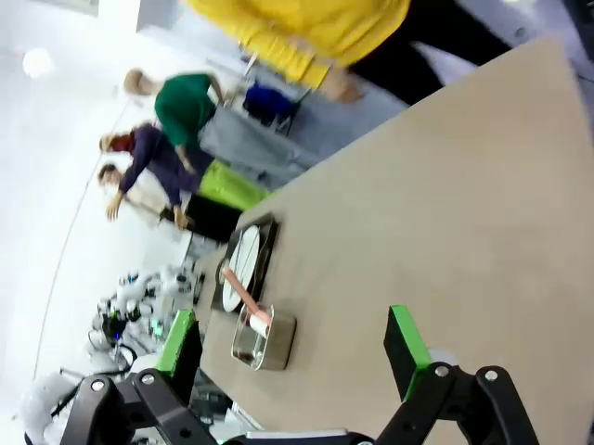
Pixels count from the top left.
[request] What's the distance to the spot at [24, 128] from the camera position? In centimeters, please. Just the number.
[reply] 358
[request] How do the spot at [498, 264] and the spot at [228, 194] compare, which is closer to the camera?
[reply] spot at [498, 264]
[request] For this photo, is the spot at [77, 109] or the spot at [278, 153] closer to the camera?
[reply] spot at [278, 153]
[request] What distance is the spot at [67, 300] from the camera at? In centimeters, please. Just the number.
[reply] 392
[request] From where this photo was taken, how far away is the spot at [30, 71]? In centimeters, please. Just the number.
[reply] 348
